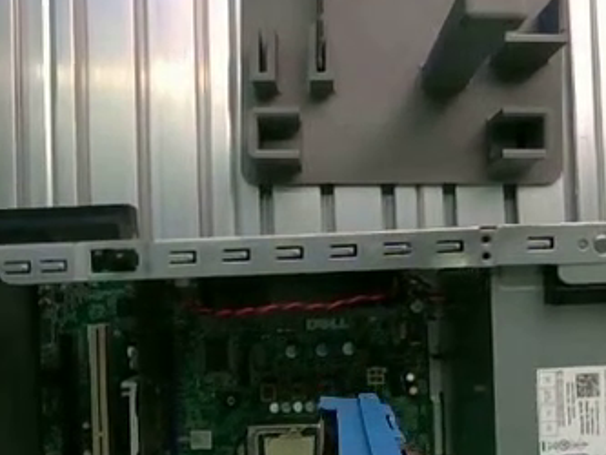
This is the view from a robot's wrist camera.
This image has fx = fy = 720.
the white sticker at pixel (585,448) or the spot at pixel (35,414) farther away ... The spot at pixel (35,414).
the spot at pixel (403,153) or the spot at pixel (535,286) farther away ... The spot at pixel (403,153).
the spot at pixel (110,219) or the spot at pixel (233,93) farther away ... The spot at pixel (233,93).
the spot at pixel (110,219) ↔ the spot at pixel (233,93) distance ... 175 mm.
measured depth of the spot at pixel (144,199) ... 471 mm.
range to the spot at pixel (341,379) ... 443 mm.
